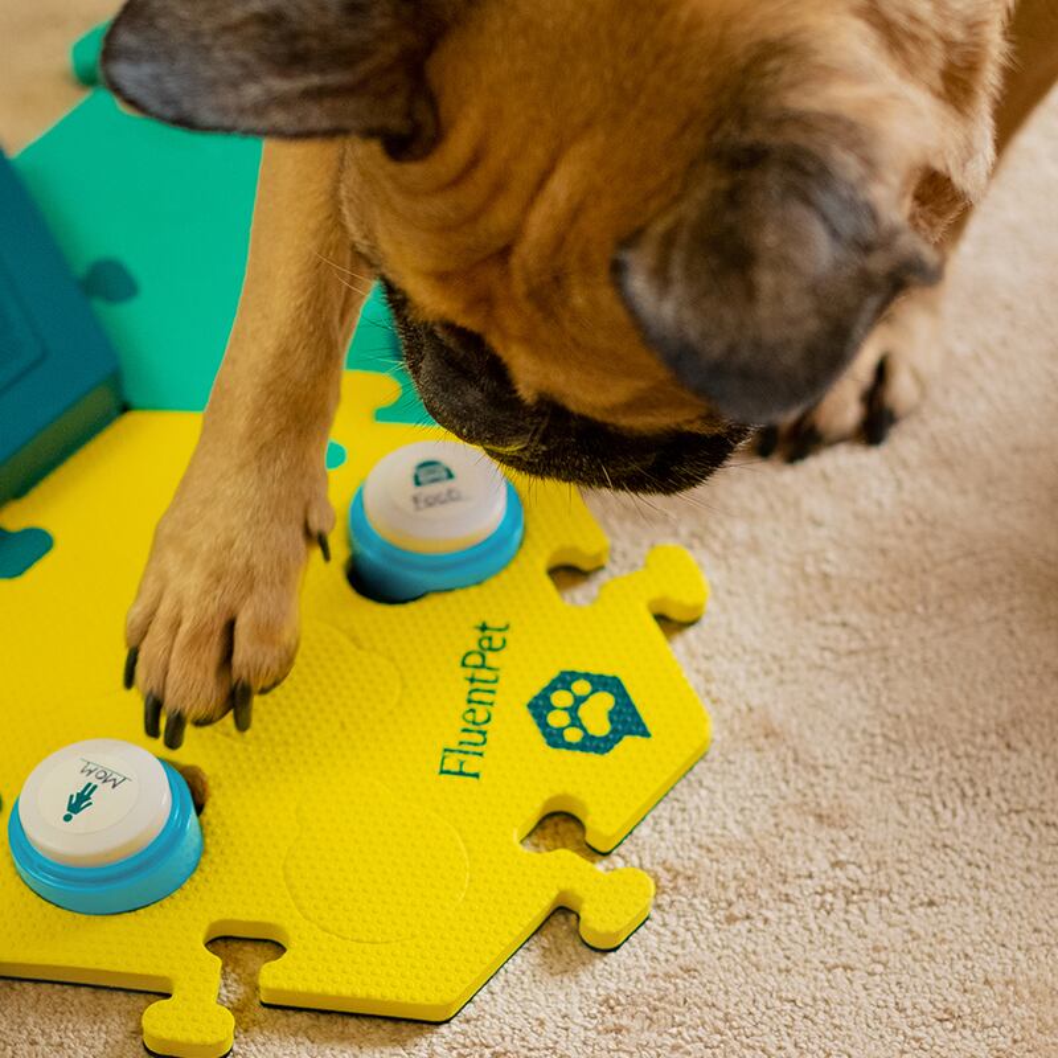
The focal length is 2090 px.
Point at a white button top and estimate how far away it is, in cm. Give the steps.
Pixel: (94, 803)
Edge pixels: (21, 823), (168, 782)
Apparent span = sqrt((168 - 21)**2 + (823 - 782)**2) = 153 px
Physical span ~ 4.6 cm
Depth = focal length * physical span / apparent span = 2090 * 4.6 / 153 = 62.8 cm
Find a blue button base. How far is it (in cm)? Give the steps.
Pixel: (123, 873)
Edge pixels: (28, 885), (201, 844)
Apparent span = sqrt((201 - 28)**2 + (885 - 844)**2) = 178 px
Physical span ~ 5.4 cm
Depth = focal length * physical span / apparent span = 2090 * 5.4 / 178 = 63.4 cm
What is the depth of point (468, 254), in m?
0.56
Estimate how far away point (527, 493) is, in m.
0.75
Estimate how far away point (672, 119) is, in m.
0.52
